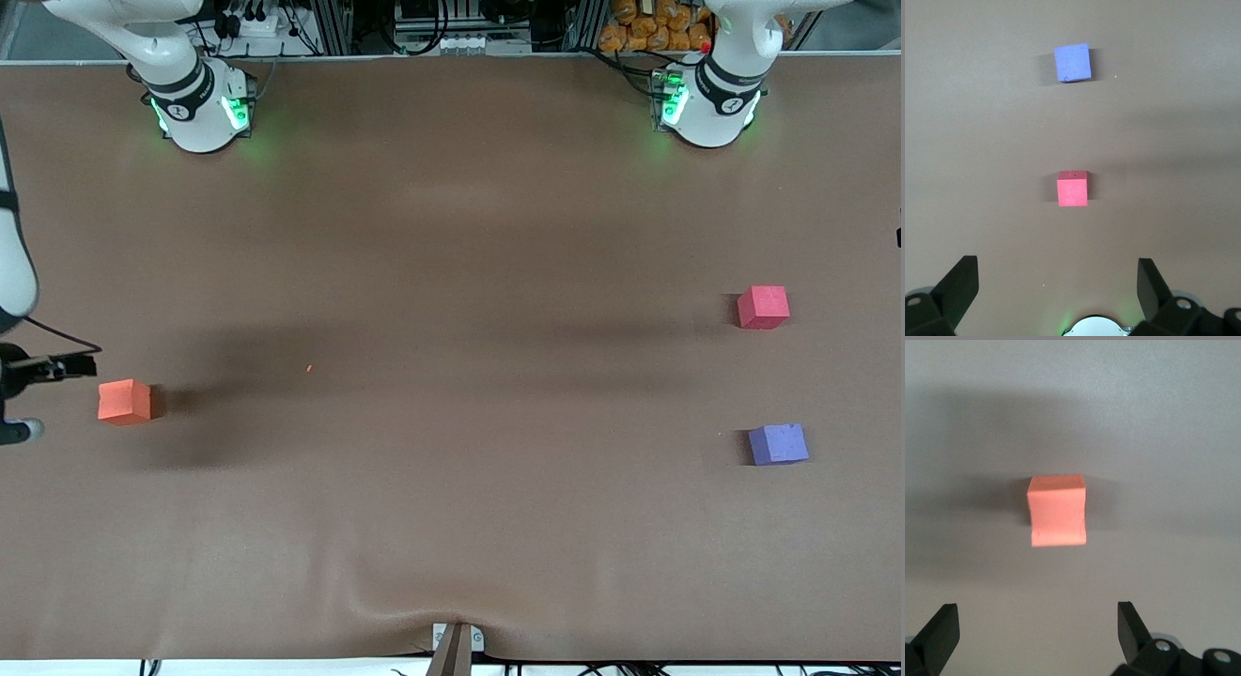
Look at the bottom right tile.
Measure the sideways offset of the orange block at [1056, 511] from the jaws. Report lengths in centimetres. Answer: Right 1.2 cm.
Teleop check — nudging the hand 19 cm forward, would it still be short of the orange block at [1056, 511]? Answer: No.
